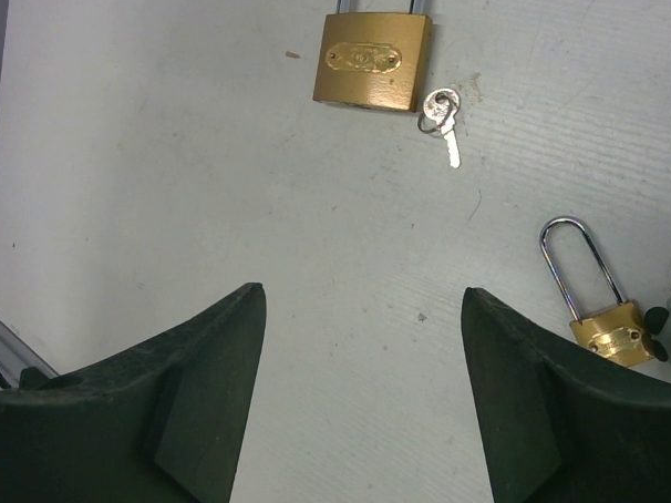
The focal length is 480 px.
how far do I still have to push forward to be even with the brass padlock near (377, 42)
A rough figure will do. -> 17 centimeters.
